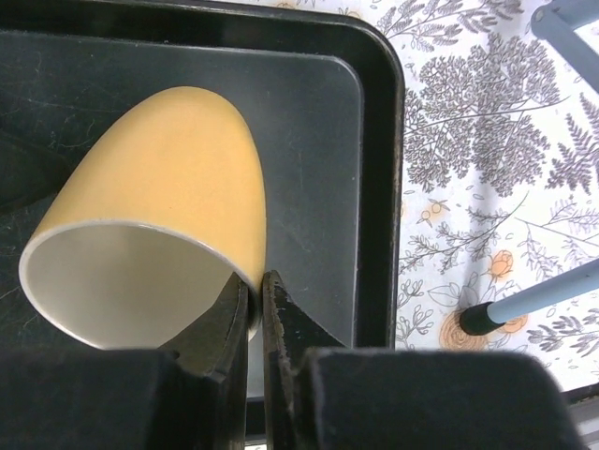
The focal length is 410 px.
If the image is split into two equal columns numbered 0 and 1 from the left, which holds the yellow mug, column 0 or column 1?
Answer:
column 0
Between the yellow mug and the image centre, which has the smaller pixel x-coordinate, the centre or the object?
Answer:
the object
